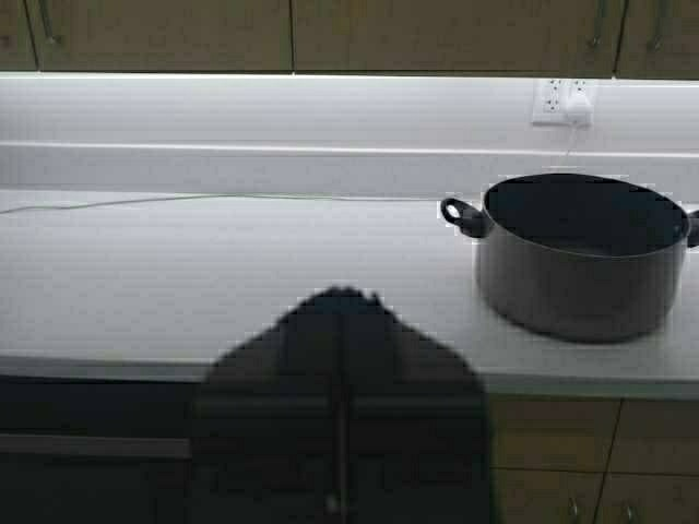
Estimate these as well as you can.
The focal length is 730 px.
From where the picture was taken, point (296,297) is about 39in away.
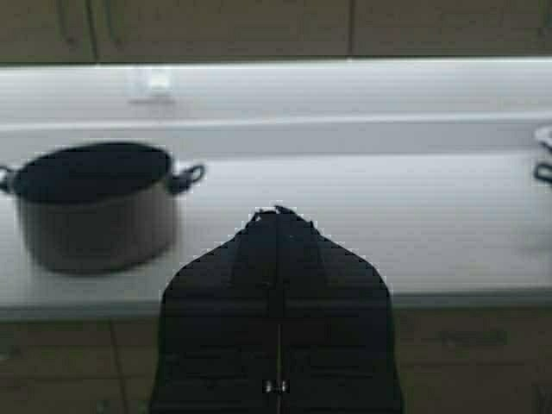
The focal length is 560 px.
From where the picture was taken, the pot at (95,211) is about 30in away.
